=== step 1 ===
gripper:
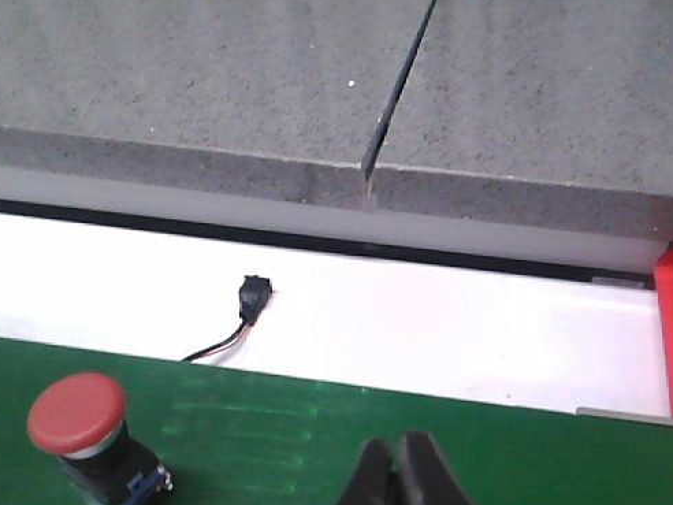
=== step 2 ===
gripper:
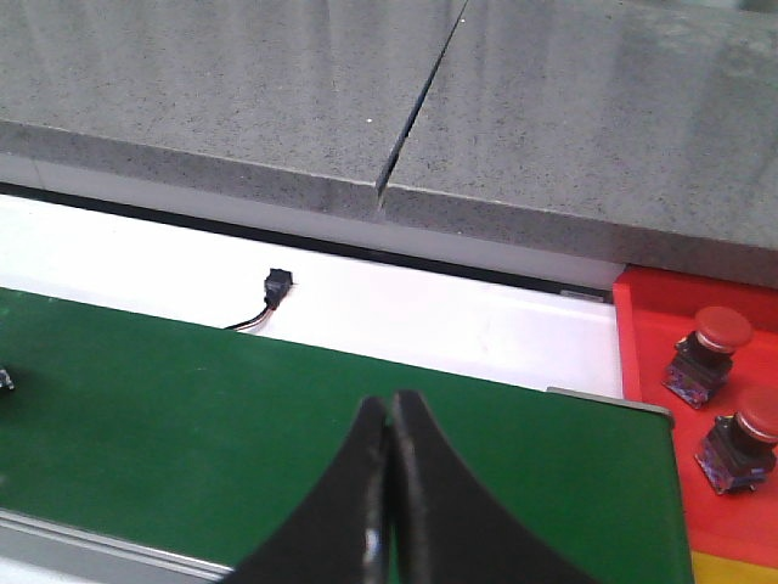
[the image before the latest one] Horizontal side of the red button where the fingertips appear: right
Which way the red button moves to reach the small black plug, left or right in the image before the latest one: right.
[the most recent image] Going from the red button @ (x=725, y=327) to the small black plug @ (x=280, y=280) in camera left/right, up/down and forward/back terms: 33.2 centimeters left, 3.3 centimeters up and 11.4 centimeters forward.
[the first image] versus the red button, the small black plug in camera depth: farther
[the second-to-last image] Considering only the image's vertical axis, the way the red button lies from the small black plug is down.
